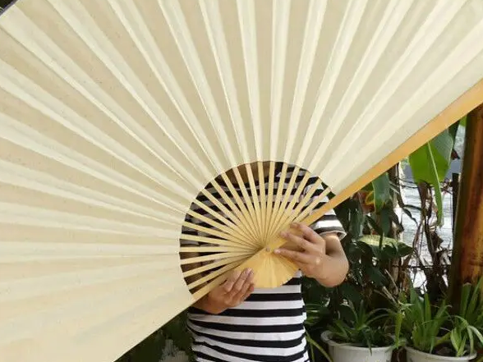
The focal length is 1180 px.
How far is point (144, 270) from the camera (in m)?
2.47
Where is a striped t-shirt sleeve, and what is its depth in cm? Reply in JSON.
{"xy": [328, 219], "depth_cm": 284.6}
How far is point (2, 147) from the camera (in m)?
2.38
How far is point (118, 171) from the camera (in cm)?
242.5
